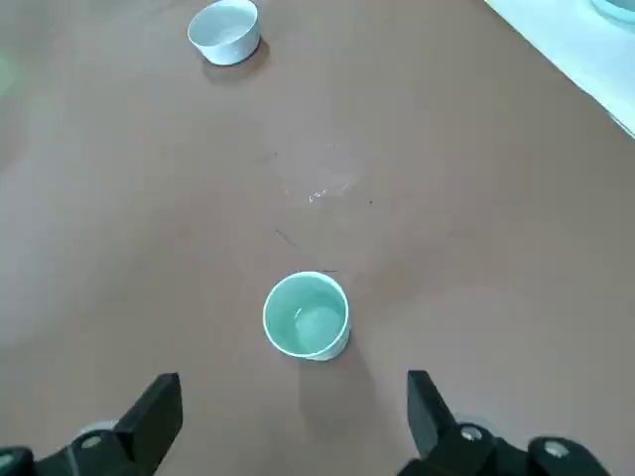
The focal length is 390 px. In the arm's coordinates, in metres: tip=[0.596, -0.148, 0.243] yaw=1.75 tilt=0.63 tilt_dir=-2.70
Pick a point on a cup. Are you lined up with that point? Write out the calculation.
Cup: at (307, 313)
Going straight down, the gripper lands at: (358, 412)
Error right in the image ≈ -0.050 m
Error up in the image ≈ 0.099 m
Image right, in the arm's axes = (cos(yaw), sin(yaw)) = (cos(1.75), sin(1.75)) = (-0.178, 0.984)
Image up, in the arm's axes = (-sin(yaw), cos(yaw)) = (-0.984, -0.178)
Move = error right × image right + error up × image up = -0.050 × (-0.178, 0.984) + 0.099 × (-0.984, -0.178) = (-0.089, -0.067) m
Goal = tip + move = (0.596, -0.148) + (-0.089, -0.067) = (0.507, -0.215) m
Distance to move = √((-0.089)² + (-0.067)²) = 0.111 m
Lined up (within 0.02 m)? 0.111 ≥ 0.02, so no
